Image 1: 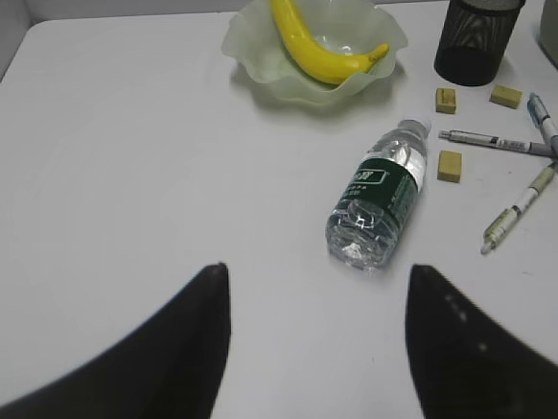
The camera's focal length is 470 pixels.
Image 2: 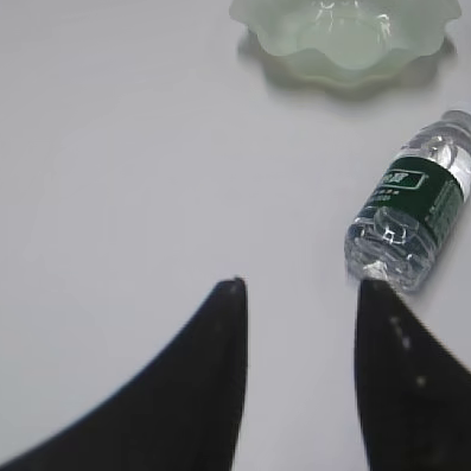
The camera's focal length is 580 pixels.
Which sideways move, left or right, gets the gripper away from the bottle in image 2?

Left

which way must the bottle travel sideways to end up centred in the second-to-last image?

Left

